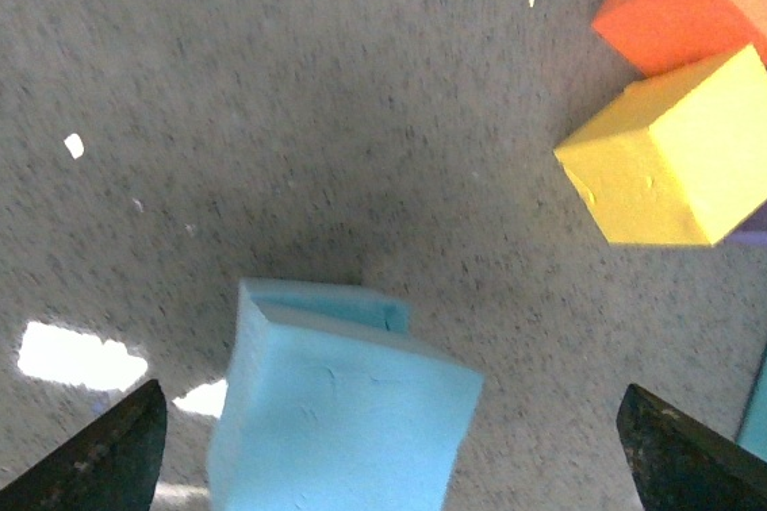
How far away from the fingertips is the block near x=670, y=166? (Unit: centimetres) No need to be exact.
The gap is 18 cm.

